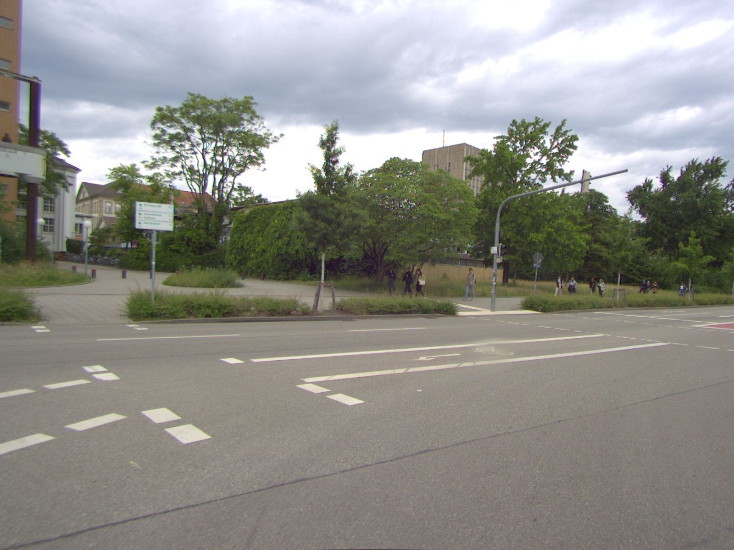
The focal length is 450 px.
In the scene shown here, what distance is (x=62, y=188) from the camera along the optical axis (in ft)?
260

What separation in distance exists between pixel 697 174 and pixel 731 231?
872cm

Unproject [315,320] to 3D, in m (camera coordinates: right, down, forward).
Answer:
(-1.72, 1.47, 15.15)

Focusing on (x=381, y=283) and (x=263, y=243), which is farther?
(x=263, y=243)

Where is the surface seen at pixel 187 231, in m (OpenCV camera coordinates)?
(-17.36, -4.01, 43.99)

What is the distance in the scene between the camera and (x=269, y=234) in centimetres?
3469

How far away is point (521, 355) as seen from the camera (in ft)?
30.6

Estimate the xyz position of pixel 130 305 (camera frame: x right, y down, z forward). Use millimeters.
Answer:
(-6904, 869, 13351)

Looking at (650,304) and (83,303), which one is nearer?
(83,303)

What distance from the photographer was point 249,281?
31027 millimetres

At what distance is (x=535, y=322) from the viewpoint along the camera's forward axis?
662 inches

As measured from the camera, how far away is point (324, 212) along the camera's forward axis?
1589cm

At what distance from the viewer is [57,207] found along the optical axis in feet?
260

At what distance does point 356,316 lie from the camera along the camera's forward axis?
16594mm

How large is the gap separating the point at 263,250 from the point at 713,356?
1216 inches

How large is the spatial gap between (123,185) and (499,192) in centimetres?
3850

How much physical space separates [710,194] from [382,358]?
6826 centimetres

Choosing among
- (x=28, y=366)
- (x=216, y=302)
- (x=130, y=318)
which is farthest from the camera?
(x=216, y=302)

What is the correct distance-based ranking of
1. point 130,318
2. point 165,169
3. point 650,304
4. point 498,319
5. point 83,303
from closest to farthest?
point 130,318
point 83,303
point 498,319
point 650,304
point 165,169

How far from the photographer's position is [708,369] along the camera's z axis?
8.49 meters

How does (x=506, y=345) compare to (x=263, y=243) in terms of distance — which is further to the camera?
(x=263, y=243)

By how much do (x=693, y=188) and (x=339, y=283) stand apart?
5872 centimetres

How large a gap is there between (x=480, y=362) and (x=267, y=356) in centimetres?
401
